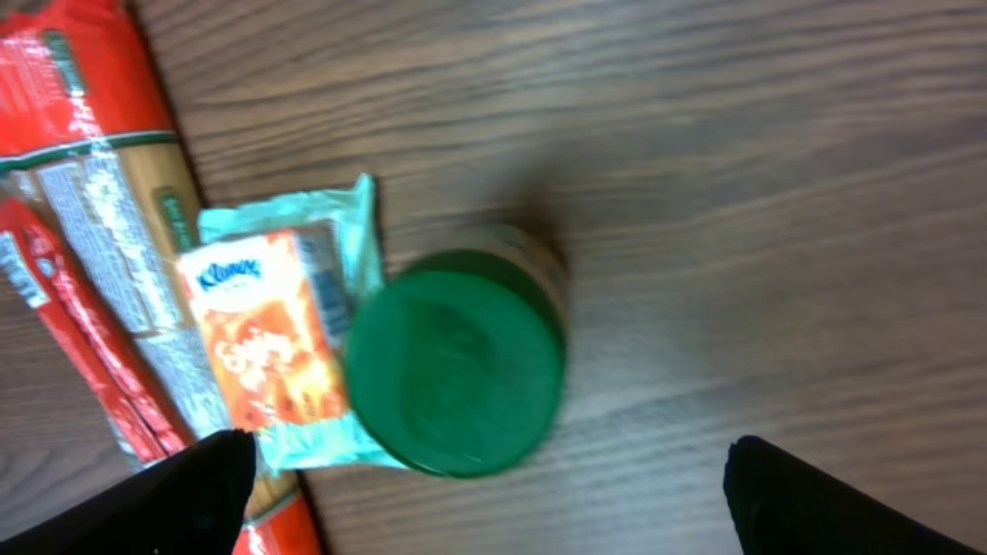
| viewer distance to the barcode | 20.8 cm. |
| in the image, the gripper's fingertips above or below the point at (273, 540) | Above. |
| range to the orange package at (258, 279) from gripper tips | 12.6 cm. |
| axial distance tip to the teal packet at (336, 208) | 13.1 cm. |
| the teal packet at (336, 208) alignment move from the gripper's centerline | Left by 6.5 cm; up by 0.9 cm. |
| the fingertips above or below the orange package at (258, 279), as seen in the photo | Below. |
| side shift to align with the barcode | Left by 19.3 cm. |
